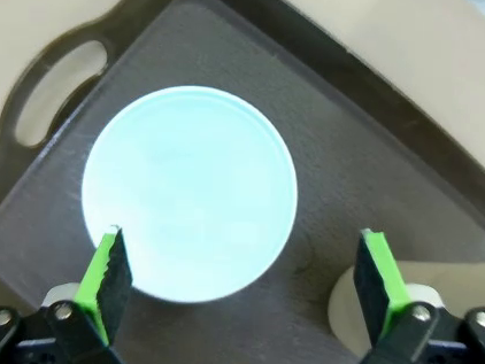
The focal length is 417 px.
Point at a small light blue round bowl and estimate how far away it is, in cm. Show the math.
Pixel: (191, 193)
Opposite edges: (116, 114), (265, 270)
Size in pixels = √((265 − 116)² + (270 − 114)²) = 216 px
Real size ≈ 11.1 cm
Distance from the camera = focal length × real size ÷ size in pixels = 417 × 11.1 ÷ 216 = 21.4 cm
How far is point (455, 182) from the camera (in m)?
0.290
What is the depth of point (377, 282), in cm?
10.7
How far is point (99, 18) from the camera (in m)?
0.258
